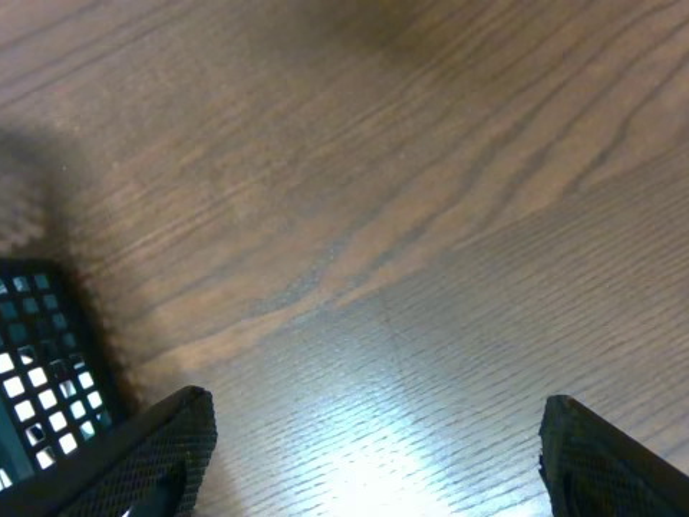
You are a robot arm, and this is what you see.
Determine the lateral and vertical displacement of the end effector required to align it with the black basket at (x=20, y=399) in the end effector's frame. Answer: 6.4 inches to the left, 3.0 inches down
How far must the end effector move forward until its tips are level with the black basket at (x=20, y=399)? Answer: 3.6 inches
